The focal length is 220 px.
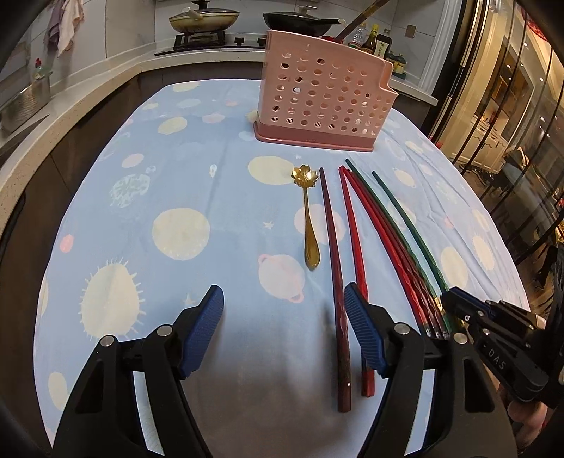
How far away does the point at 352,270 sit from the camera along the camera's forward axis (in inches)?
6.66

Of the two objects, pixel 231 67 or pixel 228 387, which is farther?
pixel 231 67

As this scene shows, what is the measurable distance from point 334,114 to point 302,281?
209 millimetres

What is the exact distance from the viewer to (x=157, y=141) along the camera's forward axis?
0.774 ft

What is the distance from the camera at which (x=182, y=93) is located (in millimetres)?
344

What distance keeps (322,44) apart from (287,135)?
0.13 m

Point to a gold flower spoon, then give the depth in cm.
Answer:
[308, 215], 19.7 cm

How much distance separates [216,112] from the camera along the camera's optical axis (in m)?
0.30

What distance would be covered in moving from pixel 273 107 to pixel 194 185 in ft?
0.43

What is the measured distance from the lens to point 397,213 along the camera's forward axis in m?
0.22

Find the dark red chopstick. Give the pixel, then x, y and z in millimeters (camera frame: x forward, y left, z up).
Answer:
(335,264), at (168, -42, -28)

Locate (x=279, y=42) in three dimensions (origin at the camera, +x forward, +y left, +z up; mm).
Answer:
(163, 3, 193)

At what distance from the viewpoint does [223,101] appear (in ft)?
1.10

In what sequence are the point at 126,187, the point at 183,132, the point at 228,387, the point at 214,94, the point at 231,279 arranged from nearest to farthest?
the point at 228,387 → the point at 231,279 → the point at 126,187 → the point at 183,132 → the point at 214,94

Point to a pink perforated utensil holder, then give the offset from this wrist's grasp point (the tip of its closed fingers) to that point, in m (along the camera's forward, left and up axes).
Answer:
(323,93), offset (0.087, -0.048, 0.194)

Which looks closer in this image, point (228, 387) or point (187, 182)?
point (228, 387)

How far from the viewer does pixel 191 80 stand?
1.904ft

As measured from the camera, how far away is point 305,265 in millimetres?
165

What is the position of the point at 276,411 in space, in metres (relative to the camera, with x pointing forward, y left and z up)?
(0.098, 0.004, -0.112)
